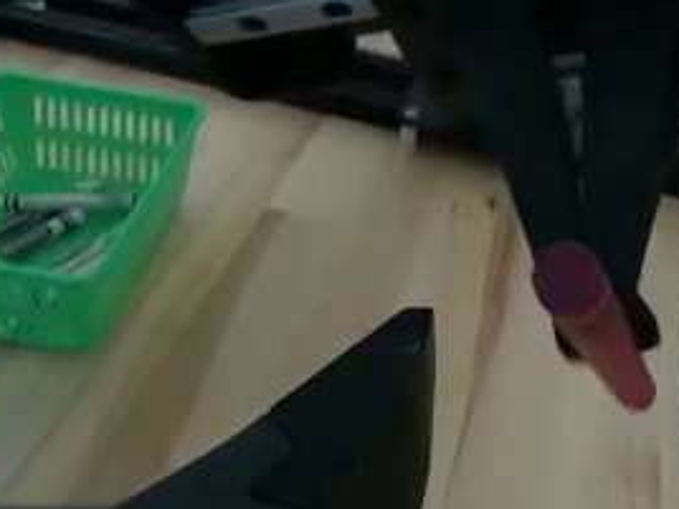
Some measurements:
Is the point at column 616, row 469 at less than 53 centimetres from the camera?
(A) Yes
(B) No
Answer: A
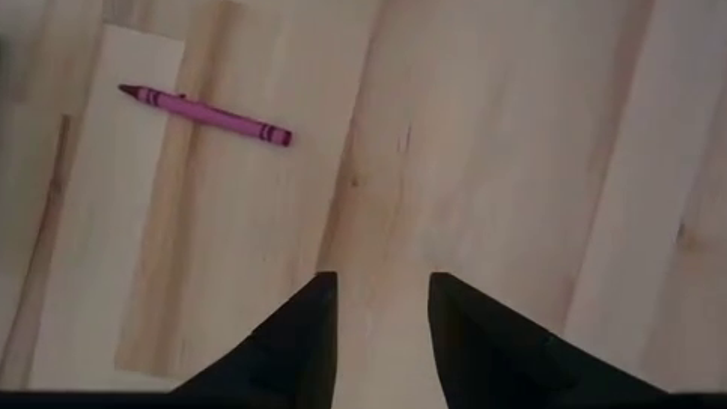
Is the point at column 185, row 275 at less than 50 centimetres from the camera?
(A) Yes
(B) No
Answer: A
